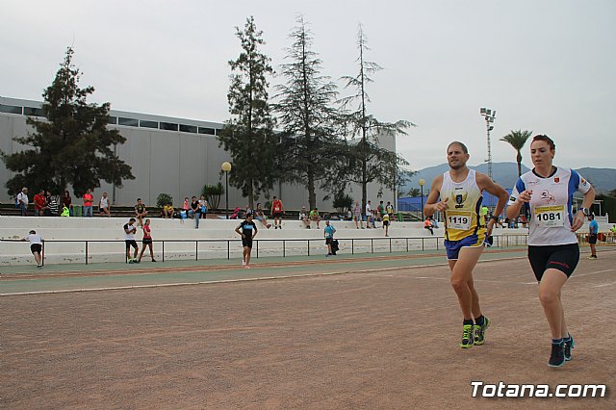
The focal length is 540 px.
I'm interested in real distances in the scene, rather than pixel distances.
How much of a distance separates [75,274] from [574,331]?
14.5 metres

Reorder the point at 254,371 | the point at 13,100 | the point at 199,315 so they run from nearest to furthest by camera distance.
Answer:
1. the point at 254,371
2. the point at 199,315
3. the point at 13,100

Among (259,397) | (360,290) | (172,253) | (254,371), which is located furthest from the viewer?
(172,253)

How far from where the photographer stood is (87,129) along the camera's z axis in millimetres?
36875

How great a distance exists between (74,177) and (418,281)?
28538 millimetres

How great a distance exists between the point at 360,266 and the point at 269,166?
85.7ft

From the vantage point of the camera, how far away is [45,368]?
488 cm

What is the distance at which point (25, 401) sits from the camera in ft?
12.8

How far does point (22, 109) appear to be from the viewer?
42.8 meters

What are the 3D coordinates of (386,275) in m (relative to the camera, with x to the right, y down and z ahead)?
(2.27, 2.04, 15.68)

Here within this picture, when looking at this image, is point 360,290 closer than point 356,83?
Yes

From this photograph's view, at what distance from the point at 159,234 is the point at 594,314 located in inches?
773

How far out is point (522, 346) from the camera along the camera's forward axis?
5.59 meters

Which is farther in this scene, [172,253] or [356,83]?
[356,83]

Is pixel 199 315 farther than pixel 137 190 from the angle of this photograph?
No

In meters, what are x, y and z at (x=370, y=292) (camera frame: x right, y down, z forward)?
(1.29, 1.80, 11.23)

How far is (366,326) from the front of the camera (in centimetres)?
693

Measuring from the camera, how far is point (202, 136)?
1972 inches

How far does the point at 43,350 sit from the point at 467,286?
446 cm

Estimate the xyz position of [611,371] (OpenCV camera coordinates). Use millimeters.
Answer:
(2537, 1395, 4531)

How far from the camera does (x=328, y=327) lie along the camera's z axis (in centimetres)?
693

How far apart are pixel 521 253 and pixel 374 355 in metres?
25.3

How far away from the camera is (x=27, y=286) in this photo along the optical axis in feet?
41.8
